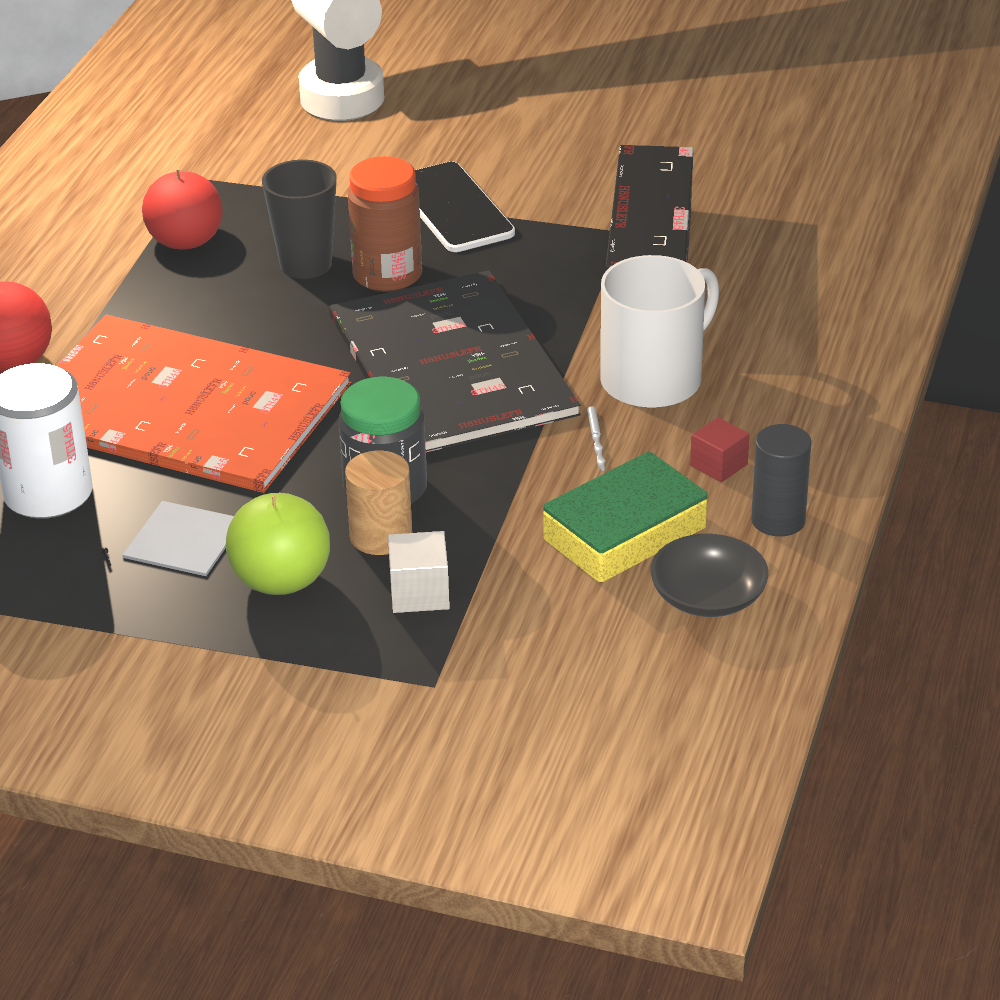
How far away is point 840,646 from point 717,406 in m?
0.320

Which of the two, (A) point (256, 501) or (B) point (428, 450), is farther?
(B) point (428, 450)

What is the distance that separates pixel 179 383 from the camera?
2.195 m

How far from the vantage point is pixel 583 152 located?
251.5 centimetres

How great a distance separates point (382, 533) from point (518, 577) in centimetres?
11.5

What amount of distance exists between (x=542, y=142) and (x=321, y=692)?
2.725ft

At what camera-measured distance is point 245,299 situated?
2.317 metres

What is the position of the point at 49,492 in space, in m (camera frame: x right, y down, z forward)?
(-0.368, -0.006, 2.047)

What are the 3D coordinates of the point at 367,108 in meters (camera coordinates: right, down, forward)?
(-0.136, -0.401, 2.570)

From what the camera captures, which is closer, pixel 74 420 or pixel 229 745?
pixel 229 745

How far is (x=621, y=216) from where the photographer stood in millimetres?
2286

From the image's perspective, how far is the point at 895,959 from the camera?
2855 millimetres

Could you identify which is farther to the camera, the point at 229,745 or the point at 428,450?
the point at 428,450

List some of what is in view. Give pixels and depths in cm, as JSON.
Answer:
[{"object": "jar", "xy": [384, 426], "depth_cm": 201.0}, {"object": "tile", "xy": [181, 538], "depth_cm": 204.0}]

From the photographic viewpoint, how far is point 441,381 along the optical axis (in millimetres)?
2191

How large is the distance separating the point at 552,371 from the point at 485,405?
76 mm

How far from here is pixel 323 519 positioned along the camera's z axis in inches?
77.79

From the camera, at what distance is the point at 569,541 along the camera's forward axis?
2.002 m
